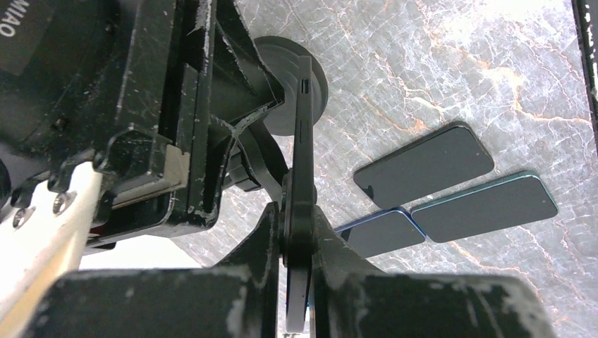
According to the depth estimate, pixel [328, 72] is 31 centimeters from the camera.
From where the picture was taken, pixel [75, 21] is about 7 centimeters away.
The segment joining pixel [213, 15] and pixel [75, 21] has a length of 5 centimeters.
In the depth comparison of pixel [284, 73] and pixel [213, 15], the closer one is pixel [213, 15].
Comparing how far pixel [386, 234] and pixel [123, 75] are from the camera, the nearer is pixel [123, 75].
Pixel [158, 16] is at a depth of 8 centimeters.
